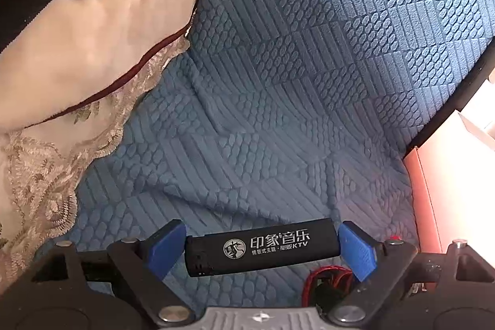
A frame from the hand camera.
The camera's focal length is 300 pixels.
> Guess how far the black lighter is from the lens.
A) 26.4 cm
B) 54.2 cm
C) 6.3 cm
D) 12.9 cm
D
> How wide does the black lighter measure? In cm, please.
1.9 cm
